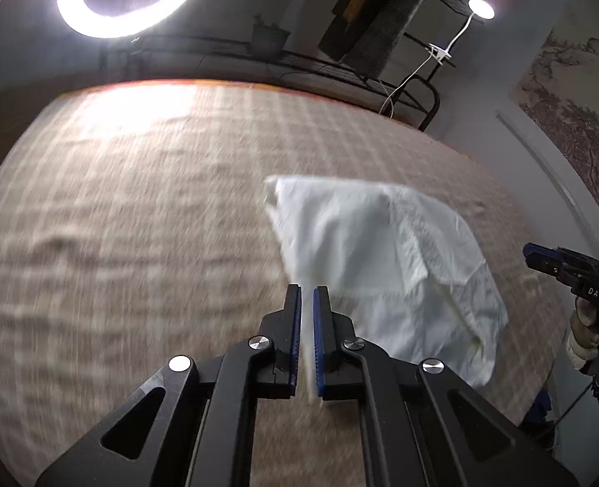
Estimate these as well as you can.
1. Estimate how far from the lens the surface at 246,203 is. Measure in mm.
about 245 mm
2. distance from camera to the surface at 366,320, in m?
about 0.178 m
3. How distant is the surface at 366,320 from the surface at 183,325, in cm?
about 13.3 cm
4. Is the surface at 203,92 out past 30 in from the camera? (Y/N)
N
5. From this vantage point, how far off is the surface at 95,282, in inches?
about 5.9 in
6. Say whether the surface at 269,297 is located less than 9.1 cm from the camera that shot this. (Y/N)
N
